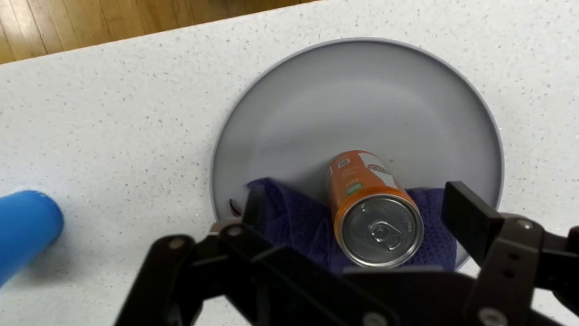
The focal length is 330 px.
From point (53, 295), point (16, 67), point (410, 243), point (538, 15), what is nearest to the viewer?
point (410, 243)

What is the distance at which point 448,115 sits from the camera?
29.1cm

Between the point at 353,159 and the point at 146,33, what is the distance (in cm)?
106.8

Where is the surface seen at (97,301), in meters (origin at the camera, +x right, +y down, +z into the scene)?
(-0.214, 0.157, 0.363)

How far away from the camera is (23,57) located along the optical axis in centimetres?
112.8

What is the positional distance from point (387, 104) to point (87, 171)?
29.1cm

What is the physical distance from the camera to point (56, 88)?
0.298 m

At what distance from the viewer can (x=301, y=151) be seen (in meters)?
0.306

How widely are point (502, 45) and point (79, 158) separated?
39.5cm

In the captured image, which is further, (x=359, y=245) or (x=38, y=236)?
(x=38, y=236)

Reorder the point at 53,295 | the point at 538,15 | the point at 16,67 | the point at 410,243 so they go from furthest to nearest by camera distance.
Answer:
1. the point at 53,295
2. the point at 16,67
3. the point at 538,15
4. the point at 410,243

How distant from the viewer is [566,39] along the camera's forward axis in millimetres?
276

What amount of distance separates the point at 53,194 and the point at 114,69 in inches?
5.65

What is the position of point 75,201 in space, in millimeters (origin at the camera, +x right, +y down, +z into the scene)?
(-216, 42, 329)

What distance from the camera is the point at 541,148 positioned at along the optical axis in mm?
303

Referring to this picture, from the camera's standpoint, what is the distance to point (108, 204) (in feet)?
1.081

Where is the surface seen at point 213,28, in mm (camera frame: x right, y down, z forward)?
(-67, -111, 280)

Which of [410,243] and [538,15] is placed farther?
[538,15]

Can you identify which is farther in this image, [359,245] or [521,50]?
[521,50]

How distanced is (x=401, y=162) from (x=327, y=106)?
8.8 centimetres

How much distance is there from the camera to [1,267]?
25.2 centimetres

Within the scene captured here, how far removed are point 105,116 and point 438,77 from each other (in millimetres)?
298

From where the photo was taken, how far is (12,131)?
1.018 feet
